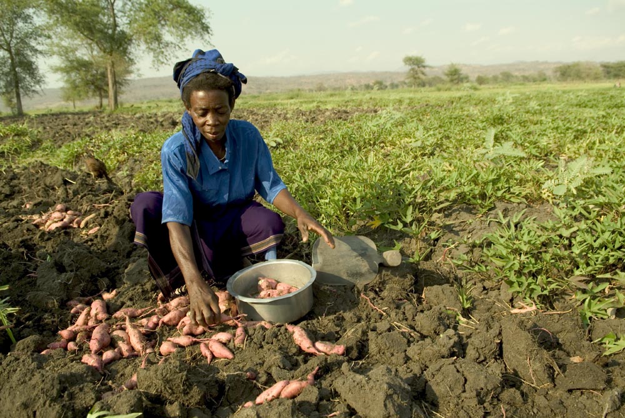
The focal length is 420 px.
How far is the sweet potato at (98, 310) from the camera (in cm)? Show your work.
Opposite edges: (98, 299), (98, 320)
True size ~ 12.1 cm
Size in pixels = 320 - 299 = 21 px
Depth = focal length * true size / size in pixels = 420 * 12.1 / 21 = 242.0 cm
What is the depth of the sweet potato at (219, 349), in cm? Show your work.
Opposite edges: (208, 340), (232, 359)
True size ~ 13.5 cm
Size in pixels = sqrt((232 - 208)**2 + (359 - 340)**2) = 31 px
Depth = focal length * true size / size in pixels = 420 * 13.5 / 31 = 182.9 cm
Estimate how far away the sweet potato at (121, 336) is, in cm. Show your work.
Opposite edges: (110, 337), (128, 337)
True size ~ 9.1 cm
Size in pixels = 128 - 110 = 18 px
Depth = focal length * true size / size in pixels = 420 * 9.1 / 18 = 212.3 cm
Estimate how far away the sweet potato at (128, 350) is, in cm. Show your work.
Opposite edges: (117, 341), (137, 355)
True size ~ 11.4 cm
Size in pixels = sqrt((137 - 117)**2 + (355 - 341)**2) = 24 px
Depth = focal length * true size / size in pixels = 420 * 11.4 / 24 = 199.5 cm
